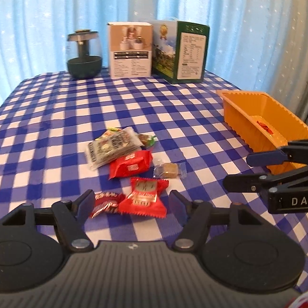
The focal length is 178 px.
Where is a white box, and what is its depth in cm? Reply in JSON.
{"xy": [130, 50], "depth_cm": 49.7}
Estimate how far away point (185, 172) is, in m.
0.249
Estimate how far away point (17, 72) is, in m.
0.776
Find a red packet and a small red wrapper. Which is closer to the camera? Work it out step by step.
Red packet: at (130, 164), depth ≈ 23.8 cm
Small red wrapper: at (105, 205), depth ≈ 20.0 cm
Compare the depths: 20.0 < 23.8
Closer to the camera: small red wrapper
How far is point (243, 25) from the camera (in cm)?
61.4
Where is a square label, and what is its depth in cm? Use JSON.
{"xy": [145, 197], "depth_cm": 18.9}
